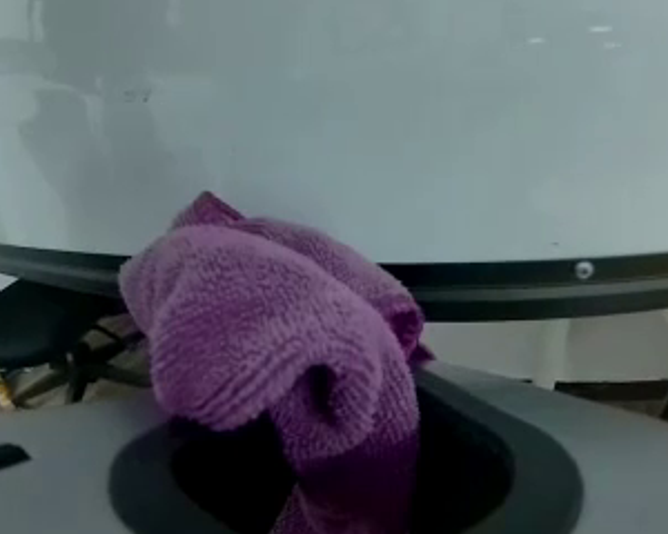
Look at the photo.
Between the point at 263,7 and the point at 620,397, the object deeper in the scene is the point at 620,397.
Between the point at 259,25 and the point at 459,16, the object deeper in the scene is the point at 259,25.
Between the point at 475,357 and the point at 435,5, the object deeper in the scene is the point at 475,357.
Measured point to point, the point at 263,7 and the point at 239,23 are 2.0 cm apart.
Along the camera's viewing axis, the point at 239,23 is 18.1 cm out.
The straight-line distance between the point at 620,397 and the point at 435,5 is 114.4 cm.
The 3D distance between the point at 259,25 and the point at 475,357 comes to 89.1 cm.
